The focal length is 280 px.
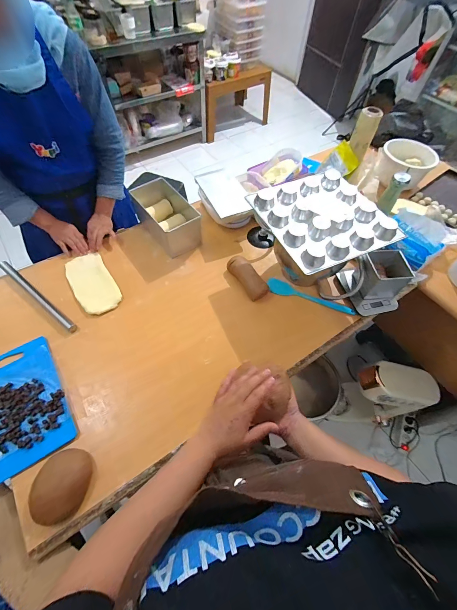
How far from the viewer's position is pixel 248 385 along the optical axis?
44.7 centimetres

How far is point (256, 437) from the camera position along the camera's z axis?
42.0 centimetres

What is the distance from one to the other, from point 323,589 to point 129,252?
0.890 metres

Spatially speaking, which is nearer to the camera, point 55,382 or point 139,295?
point 55,382

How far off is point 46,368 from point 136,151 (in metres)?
2.034

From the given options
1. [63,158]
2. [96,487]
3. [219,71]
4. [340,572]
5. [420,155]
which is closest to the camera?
[340,572]

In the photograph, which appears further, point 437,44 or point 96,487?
point 437,44

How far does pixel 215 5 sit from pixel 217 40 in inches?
7.89

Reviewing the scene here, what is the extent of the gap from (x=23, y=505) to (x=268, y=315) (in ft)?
2.308

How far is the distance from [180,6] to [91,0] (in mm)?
539

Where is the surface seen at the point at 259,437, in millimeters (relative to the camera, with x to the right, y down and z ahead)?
(47, 202, 420)

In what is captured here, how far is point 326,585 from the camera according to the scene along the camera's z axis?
0.207m

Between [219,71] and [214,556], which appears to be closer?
[214,556]

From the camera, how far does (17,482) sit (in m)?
0.551

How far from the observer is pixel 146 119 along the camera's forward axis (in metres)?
2.108

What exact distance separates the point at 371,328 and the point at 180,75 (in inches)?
87.95

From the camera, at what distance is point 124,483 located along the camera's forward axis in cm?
58.3

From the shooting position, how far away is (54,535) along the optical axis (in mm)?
515

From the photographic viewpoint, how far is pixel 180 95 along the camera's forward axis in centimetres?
209.7

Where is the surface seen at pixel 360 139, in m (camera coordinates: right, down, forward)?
(0.423, -0.529, 0.880)

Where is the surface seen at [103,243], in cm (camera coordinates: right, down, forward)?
(-40.0, -19.7, 88.6)

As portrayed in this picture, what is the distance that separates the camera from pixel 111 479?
0.584 m

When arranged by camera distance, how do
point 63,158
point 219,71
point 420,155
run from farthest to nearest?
point 219,71 > point 420,155 > point 63,158
